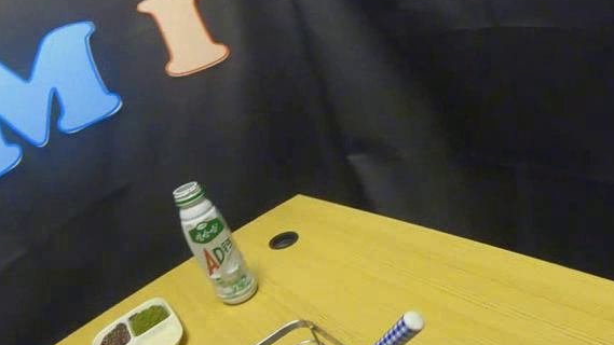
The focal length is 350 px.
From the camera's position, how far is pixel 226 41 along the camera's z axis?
86.5 cm

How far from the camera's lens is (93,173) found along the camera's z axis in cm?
65.7

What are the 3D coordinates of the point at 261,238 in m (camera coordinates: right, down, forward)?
(-0.085, 0.139, 0.643)

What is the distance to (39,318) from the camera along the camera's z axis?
0.527m

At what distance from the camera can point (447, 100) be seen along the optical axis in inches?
30.55

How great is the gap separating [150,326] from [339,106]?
0.780 meters

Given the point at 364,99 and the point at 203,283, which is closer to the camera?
the point at 203,283

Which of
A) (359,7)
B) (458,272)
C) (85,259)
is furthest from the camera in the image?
(359,7)

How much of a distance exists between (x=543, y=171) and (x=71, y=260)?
102.8 cm

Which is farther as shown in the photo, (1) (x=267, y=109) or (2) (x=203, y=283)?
(1) (x=267, y=109)

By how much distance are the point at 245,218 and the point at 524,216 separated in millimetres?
683

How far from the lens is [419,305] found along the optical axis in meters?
0.355

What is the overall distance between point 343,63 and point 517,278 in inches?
29.89

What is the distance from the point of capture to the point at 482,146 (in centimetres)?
74.6

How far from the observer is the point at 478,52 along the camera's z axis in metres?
0.678

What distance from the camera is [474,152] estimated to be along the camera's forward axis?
76.9 centimetres

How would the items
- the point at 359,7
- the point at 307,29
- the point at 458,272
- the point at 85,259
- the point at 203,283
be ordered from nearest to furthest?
1. the point at 458,272
2. the point at 203,283
3. the point at 85,259
4. the point at 359,7
5. the point at 307,29

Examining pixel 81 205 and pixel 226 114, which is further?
pixel 226 114

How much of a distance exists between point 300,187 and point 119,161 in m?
0.487

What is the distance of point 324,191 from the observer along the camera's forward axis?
1.022 meters

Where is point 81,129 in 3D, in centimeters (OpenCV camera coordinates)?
(-47.6, -13.7, 64.5)

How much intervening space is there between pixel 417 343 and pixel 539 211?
1.890 feet

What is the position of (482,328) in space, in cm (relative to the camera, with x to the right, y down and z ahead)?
(18.0, 17.3, 29.3)
